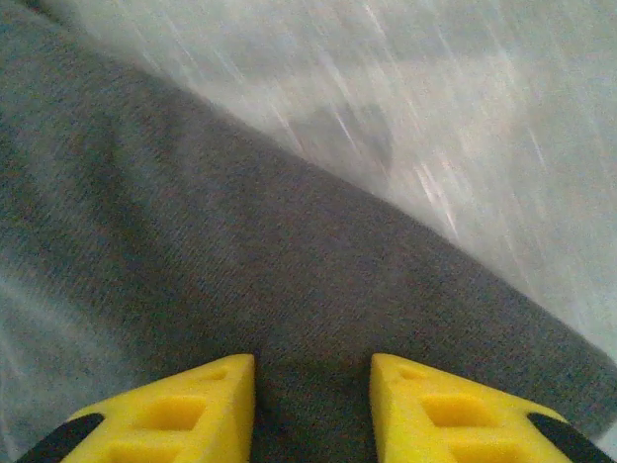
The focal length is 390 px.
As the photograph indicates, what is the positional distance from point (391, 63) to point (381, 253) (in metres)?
0.05

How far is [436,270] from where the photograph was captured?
0.10m

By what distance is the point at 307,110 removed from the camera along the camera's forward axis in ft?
0.32

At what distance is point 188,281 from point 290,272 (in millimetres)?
26

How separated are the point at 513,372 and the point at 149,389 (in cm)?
8.4

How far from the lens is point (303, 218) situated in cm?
9.8

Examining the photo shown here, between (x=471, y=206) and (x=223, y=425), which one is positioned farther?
(x=471, y=206)

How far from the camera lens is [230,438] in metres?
0.07

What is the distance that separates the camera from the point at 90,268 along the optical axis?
96mm

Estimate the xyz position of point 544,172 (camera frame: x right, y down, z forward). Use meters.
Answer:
(0.061, -0.015, 0.098)

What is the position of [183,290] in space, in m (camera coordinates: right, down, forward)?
(-0.031, 0.015, 0.097)

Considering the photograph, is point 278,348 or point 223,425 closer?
point 223,425

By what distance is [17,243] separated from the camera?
94mm

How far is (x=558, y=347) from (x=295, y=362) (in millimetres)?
66

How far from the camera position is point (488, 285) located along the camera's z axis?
9.8 cm

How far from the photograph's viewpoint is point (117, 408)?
0.07 meters

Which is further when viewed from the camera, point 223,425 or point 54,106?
point 54,106

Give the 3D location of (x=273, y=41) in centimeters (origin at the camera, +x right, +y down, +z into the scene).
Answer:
(-0.9, -4.7, 9.5)

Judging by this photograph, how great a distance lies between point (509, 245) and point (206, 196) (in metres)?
0.08

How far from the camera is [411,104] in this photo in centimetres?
9.6

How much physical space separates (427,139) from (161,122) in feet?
0.22
